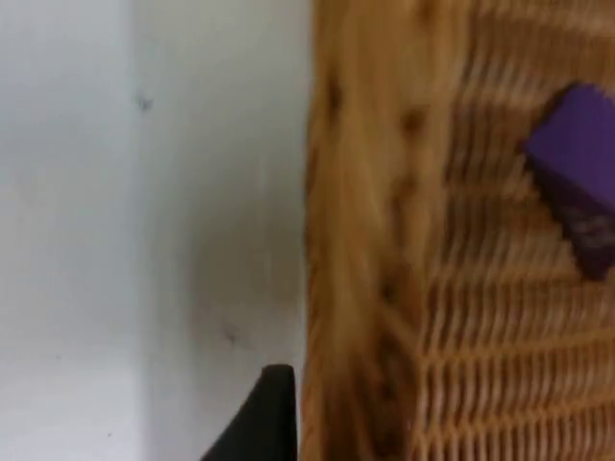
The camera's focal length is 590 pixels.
what is distance of the spot at (x=84, y=160) to the camera
Report lengths in meters. Tell me briefly.
Answer:
Roughly 0.131 m from the viewpoint.
The spot at (x=282, y=424) further away than the spot at (x=287, y=279)? Reply YES or NO.
Answer:
NO
What's the distance to the spot at (x=193, y=312) from the camera position, in meters? Tell me briefly.
Answer:
The camera is 0.148 m from the spot at (x=193, y=312).
How far is the spot at (x=120, y=183) to the spot at (x=287, y=279), in meters? Tell me briefly.
Answer:
roughly 0.050 m
